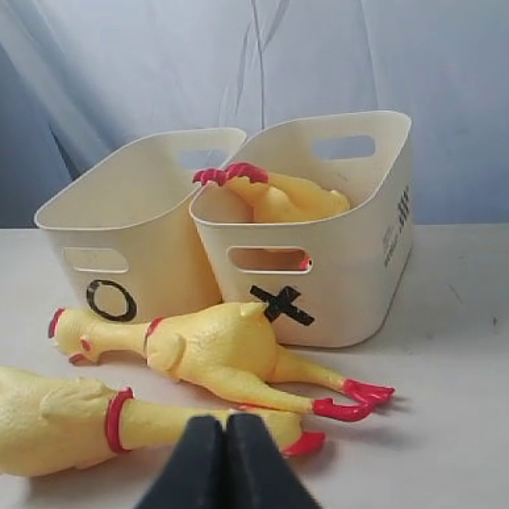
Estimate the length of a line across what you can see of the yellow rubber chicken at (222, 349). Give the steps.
True span ≈ 8.0 cm
Opposite edges: (215, 394), (231, 303)
Apparent span = √((231 − 215)² + (394 − 303)²) = 92 px
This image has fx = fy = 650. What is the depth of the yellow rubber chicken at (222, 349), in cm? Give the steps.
Depth = focal length × true span ÷ apparent span = 650 × 8.0 ÷ 92 = 56.5 cm
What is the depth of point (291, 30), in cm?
83.8
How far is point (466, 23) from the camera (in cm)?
74.1
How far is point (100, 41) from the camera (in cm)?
99.9
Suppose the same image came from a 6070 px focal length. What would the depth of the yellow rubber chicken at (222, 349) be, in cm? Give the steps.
Depth = focal length × true span ÷ apparent span = 6070 × 8.0 ÷ 92 = 527.8 cm
